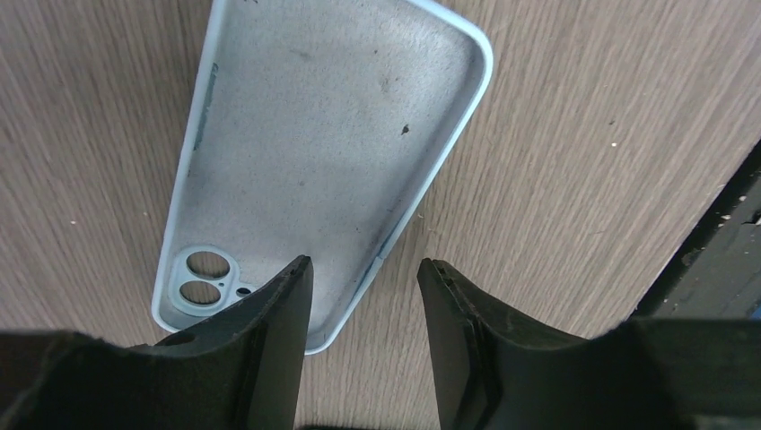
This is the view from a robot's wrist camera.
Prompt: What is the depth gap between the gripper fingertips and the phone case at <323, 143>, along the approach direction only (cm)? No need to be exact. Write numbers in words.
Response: Two centimetres.

